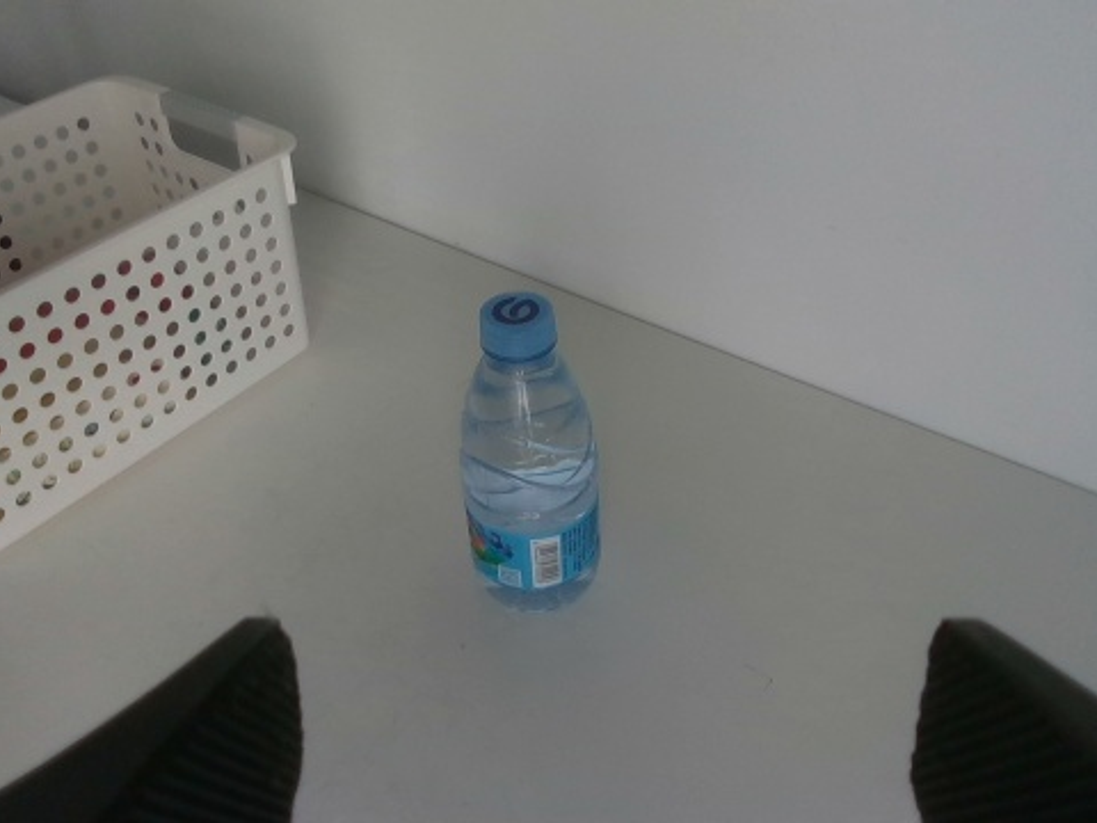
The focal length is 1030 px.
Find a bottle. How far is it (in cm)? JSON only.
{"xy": [531, 449], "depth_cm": 44.3}
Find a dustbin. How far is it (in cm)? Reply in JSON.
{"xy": [76, 298], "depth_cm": 52.0}
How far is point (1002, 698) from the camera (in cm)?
9.8
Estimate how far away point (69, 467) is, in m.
0.563
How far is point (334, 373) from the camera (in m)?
0.667
